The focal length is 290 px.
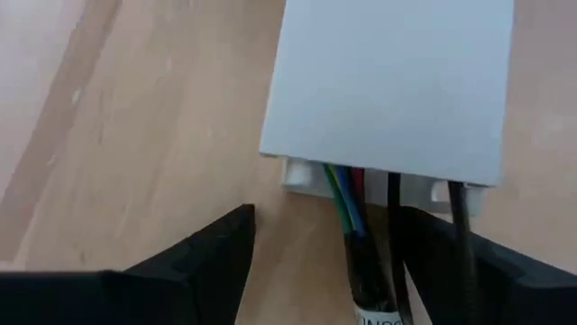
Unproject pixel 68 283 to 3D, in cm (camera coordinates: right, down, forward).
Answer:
(-2.7, 1.4, 3.5)

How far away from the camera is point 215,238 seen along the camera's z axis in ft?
0.242

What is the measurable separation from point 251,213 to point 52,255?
8.5cm

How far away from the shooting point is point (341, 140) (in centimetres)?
7.2

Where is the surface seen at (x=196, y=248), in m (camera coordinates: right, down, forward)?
(-0.022, 0.019, 0.068)

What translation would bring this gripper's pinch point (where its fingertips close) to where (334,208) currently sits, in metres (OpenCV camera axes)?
(0.007, -0.002, 0.007)

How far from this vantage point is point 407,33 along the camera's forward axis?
7.3 centimetres

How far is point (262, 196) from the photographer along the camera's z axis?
11.7cm

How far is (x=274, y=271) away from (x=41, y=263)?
93 millimetres

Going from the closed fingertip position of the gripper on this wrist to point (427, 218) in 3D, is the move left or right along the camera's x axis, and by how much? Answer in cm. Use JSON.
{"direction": "right", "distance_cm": 3.1}

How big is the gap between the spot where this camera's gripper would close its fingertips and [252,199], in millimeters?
27

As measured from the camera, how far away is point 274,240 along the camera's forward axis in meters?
0.115

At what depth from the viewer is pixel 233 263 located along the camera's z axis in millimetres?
81

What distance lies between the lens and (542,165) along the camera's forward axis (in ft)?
0.387

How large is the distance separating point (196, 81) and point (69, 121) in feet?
0.185

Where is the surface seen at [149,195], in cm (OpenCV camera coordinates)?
(-5.8, 1.2, 11.8)

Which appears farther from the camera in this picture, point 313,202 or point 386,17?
point 313,202

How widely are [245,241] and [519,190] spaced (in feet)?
0.363

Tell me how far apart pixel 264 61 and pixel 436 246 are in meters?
0.096

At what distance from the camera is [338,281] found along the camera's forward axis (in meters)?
0.112

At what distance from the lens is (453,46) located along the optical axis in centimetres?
7.2

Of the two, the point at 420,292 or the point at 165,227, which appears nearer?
the point at 420,292

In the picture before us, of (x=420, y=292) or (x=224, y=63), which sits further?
(x=224, y=63)
